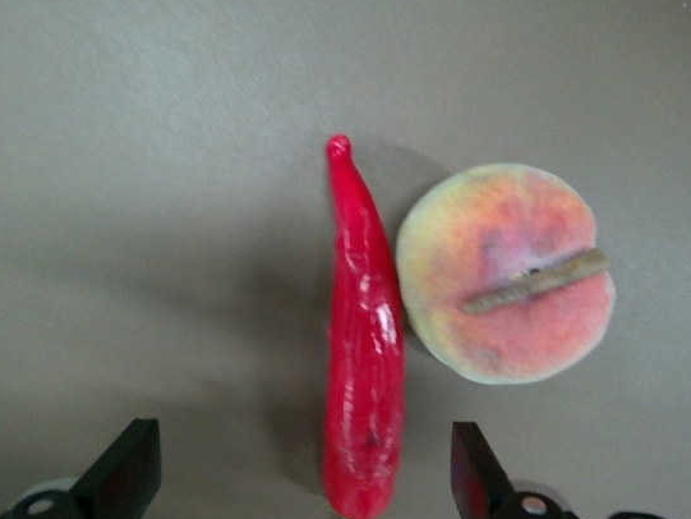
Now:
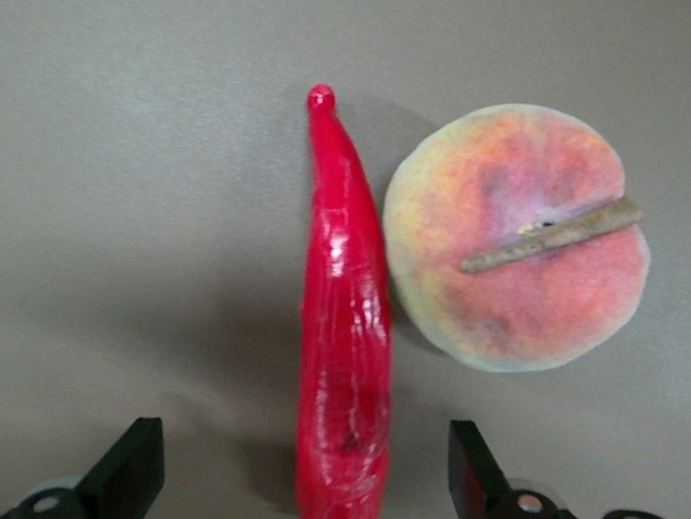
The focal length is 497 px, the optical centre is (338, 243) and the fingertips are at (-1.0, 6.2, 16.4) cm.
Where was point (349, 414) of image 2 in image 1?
[370, 420]
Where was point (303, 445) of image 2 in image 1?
[331, 443]
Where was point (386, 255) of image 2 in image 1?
[400, 290]
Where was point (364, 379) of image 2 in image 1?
[383, 392]
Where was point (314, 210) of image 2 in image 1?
[338, 252]
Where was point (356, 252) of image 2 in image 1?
[376, 291]
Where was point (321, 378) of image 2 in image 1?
[346, 392]
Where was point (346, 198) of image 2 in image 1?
[366, 244]
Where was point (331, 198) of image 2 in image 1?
[353, 244]
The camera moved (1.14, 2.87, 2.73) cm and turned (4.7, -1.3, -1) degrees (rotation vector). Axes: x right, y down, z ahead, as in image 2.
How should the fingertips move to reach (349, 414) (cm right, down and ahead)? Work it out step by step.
In image 1: (370, 420)
Lens distortion: small
Corrected for the turn = (370, 420) rotated by (-4.7, 1.3, 1) degrees = (379, 468)
Parallax in y = 468 − 414 = 54 px
Pixels from centre = 468 − 243 = 225 px
Depth = (focal length × move down − pixels from centre × move ahead) ÷ parallax = (497 × 2.87 − 225 × 2.73) ÷ 54 = (1426.39 − 614.25) ÷ 54 = 812.14 ÷ 54 = 15.0 cm
Right of the camera = (x − centre x) × depth ÷ focal length = (349 − 338) × 15.0 ÷ 497 = 0.3 cm
Down from the camera = (y − centre y) × depth ÷ focal length = (414 − 243) × 15.0 ÷ 497 = 5.2 cm
Offset = (right, down, depth) − fingertips = (0.3, 5.2, 15.0) − (-1.0, 6.2, 16.4) = (1.3, -1.0, -1.4) cm
Between the fingers? maybe
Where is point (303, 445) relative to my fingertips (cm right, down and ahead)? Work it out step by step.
In image 1: (331, 443)
Lens distortion: small
Corrected for the turn = (331, 443) rotated by (-4.7, 1.3, 1) degrees = (338, 492)
Parallax in y = 492 − 445 = 47 px
Pixels from centre = 492 − 243 = 249 px
Depth = (focal length × move down − pixels from centre × move ahead) ÷ parallax = (497 × 2.87 − 249 × 2.73) ÷ 47 = (1426.39 − 679.77) ÷ 47 = 746.62 ÷ 47 = 15.9 cm
Right of the camera = (x − centre x) × depth ÷ focal length = (303 − 338) × 15.9 ÷ 497 = -1.1 cm
Down from the camera = (y − centre y) × depth ÷ focal length = (445 − 243) × 15.9 ÷ 497 = 6.5 cm
Offset = (right, down, depth) − fingertips = (-1.1, 6.5, 15.9) − (-1.0, 6.2, 16.4) = (-0.1, 0.3, -0.5) cm
Between the fingers? yes
